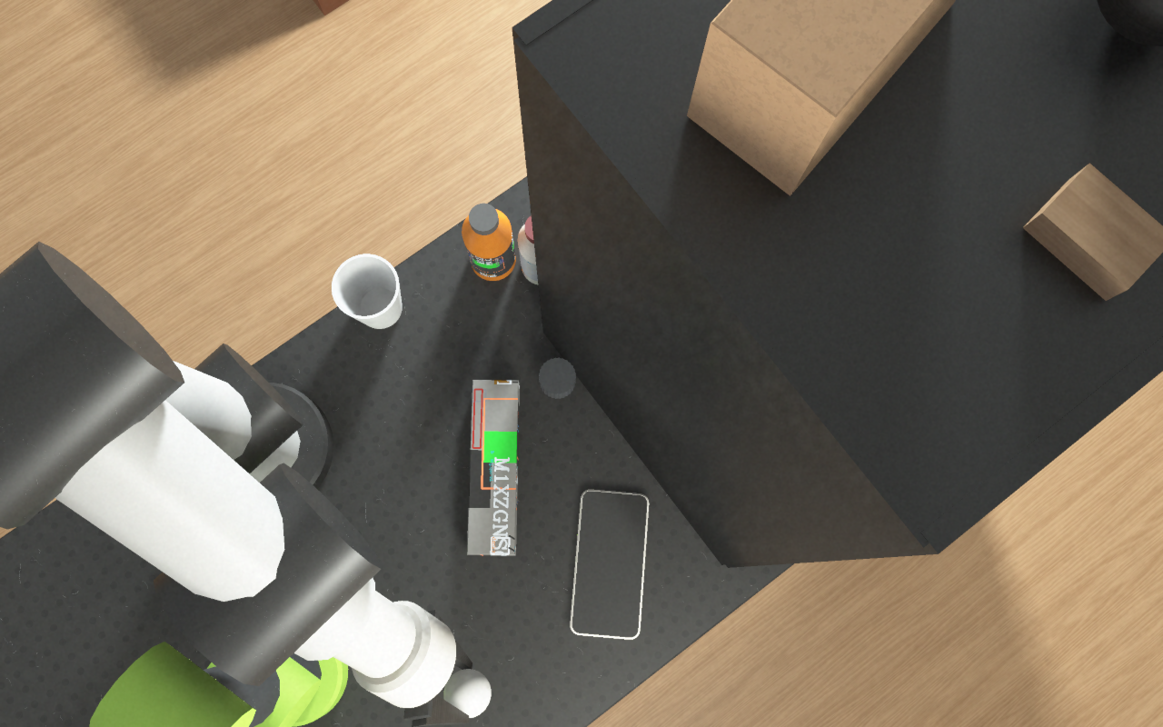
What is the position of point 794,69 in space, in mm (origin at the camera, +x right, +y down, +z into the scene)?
(89, -123, 426)

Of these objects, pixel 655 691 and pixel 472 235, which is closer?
pixel 472 235

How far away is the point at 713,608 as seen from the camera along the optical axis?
1091 mm

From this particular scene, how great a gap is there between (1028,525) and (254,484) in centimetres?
170.3

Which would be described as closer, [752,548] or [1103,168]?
[1103,168]

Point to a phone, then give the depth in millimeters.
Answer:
(610, 564), 1091 millimeters

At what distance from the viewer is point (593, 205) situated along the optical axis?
599 millimetres

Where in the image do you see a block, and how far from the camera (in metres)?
(1098, 233), 0.486 metres

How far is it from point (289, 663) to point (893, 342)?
0.66 metres

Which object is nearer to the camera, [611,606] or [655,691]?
[611,606]

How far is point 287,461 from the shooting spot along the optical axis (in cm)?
105.9

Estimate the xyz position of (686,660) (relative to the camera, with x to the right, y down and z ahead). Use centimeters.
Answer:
(19.7, 55.6, 190.5)

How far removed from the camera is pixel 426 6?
2.18 m

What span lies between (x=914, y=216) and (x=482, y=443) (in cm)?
65.8

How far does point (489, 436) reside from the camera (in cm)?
108.8

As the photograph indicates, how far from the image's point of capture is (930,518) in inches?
18.80

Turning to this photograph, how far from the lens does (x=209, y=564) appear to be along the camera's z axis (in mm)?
637

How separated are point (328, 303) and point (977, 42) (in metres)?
1.67

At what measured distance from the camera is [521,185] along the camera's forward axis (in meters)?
1.19
